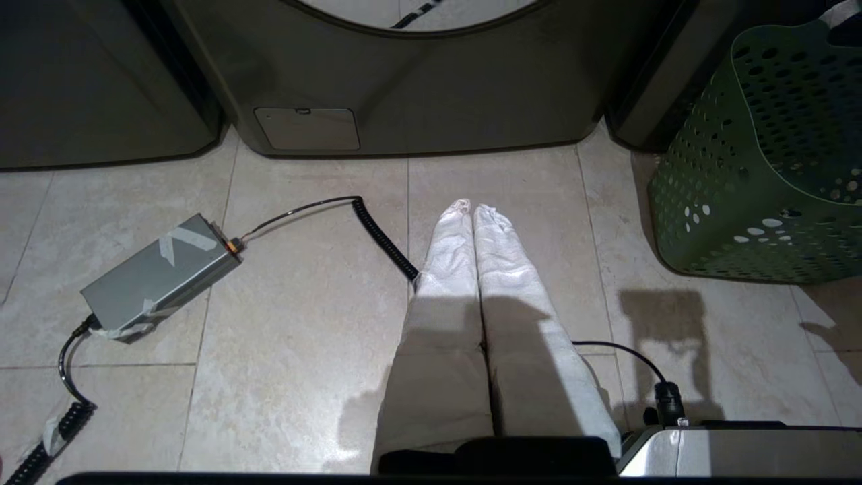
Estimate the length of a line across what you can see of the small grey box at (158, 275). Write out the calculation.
True span ≈ 11.1 cm
Edge pixels: (141, 249), (180, 307)
Span in pixels = sqrt((180 - 141)^2 + (307 - 249)^2) = 70 px
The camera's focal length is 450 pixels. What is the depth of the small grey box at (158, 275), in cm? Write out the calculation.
Depth = focal length * true span / span in pixels = 450 * 11.1 / 70 = 71.4 cm
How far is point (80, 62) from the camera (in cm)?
61.7
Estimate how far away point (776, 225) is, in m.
0.540
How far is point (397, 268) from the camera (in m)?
0.760
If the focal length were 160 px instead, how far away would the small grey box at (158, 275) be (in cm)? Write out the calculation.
Depth = focal length * true span / span in pixels = 160 * 11.1 / 70 = 25.4 cm
